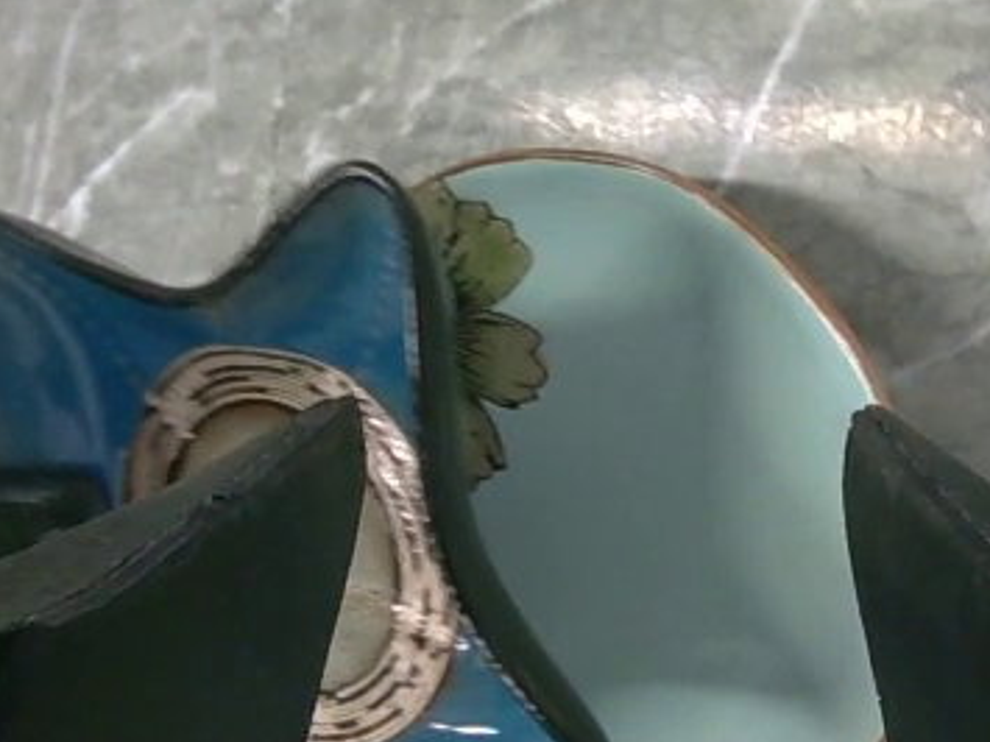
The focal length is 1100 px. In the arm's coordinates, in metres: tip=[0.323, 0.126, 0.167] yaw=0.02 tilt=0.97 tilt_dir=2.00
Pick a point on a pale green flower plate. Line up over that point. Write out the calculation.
Pale green flower plate: pixel (665, 383)
Spot straight below the gripper: (853, 369)
Error right in the picture ≈ -0.056 m
Error up in the picture ≈ -0.008 m
Picture right, in the arm's axes = (cos(yaw), sin(yaw)) = (cos(0.02), sin(0.02)) = (1.000, 0.020)
Picture up, in the arm's axes = (-sin(yaw), cos(yaw)) = (-0.020, 1.000)
Move = error right * picture right + error up * picture up = -0.056 * (1.000, 0.020) + (-0.008) * (-0.020, 1.000) = (-0.056, -0.009) m
New position = tip + move = (0.323, 0.126) + (-0.056, -0.009) = (0.267, 0.117) m
Length of the move = sqrt((-0.056)^2 + (-0.009)^2) = 0.057 m
Lined up to begin with (within 0.02 m)? 0.057 >= 0.02, so no
